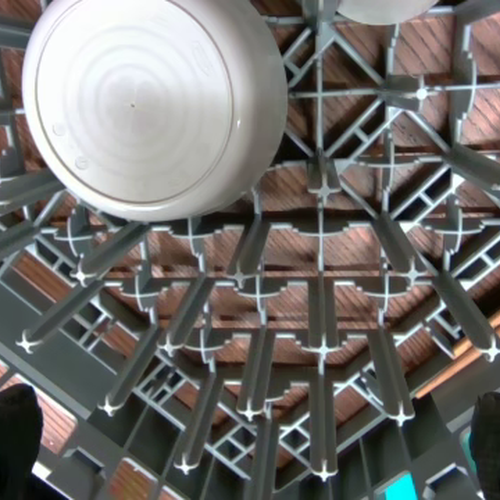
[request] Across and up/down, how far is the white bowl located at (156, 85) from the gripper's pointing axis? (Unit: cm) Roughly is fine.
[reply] Left: 4 cm / up: 5 cm
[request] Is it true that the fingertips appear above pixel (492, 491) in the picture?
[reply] Yes
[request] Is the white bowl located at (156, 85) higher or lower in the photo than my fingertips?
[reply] Higher
